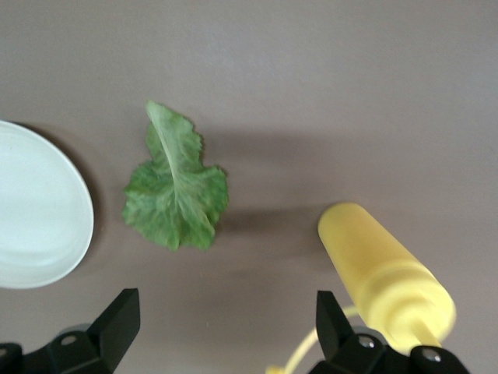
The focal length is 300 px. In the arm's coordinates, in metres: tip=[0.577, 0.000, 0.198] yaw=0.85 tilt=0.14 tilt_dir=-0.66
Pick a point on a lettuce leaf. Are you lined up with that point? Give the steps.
Lettuce leaf: pixel (175, 192)
Spot straight below the gripper: (238, 195)
Error right in the image ≈ -0.069 m
Error up in the image ≈ 0.012 m
Image right, in the arm's axes = (cos(yaw), sin(yaw)) = (cos(0.85), sin(0.85)) = (0.660, 0.751)
Image up, in the arm's axes = (-sin(yaw), cos(yaw)) = (-0.751, 0.660)
Move = error right × image right + error up × image up = -0.069 × (0.660, 0.751) + 0.012 × (-0.751, 0.660) = (-0.055, -0.044) m
Goal = tip + move = (0.577, 0.000) + (-0.055, -0.044) = (0.522, -0.044) m
Length of the move = √((-0.055)² + (-0.044)²) = 0.070 m
Lined up (within 0.02 m)? 0.070 ≥ 0.02, so no
